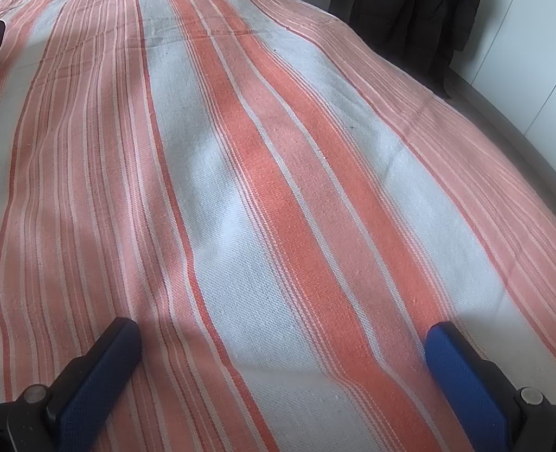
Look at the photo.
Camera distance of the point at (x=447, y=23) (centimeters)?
149.6cm
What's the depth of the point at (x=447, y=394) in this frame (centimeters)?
8.6cm
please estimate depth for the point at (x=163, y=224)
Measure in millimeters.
125mm
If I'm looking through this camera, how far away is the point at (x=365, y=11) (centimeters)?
137.3cm
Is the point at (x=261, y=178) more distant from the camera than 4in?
Yes
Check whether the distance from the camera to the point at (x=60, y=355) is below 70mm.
No
